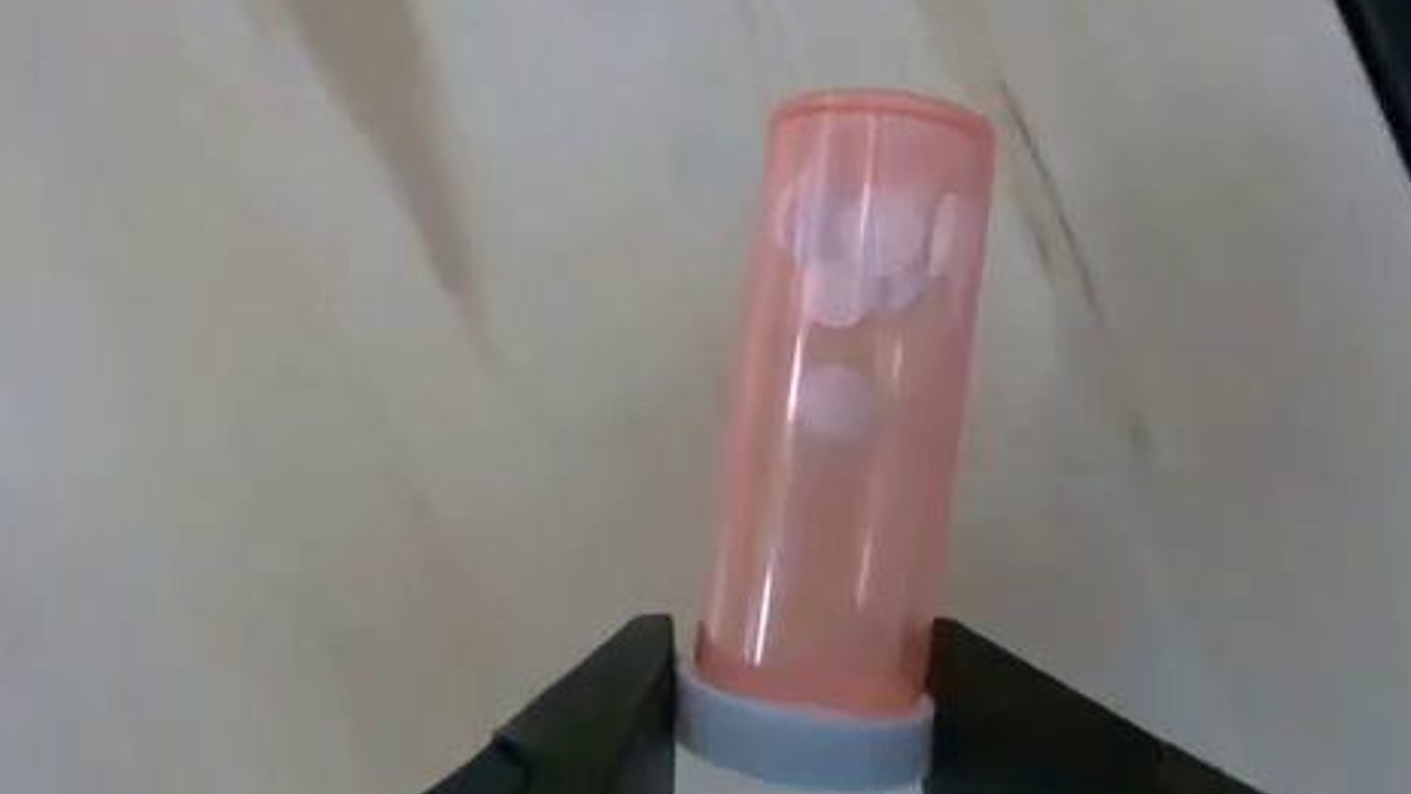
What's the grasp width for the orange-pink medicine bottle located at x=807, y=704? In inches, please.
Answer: roughly 0.9 in
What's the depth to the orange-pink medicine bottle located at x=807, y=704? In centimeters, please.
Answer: roughly 8.9 cm
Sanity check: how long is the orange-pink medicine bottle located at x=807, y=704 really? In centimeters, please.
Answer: roughly 6.5 cm
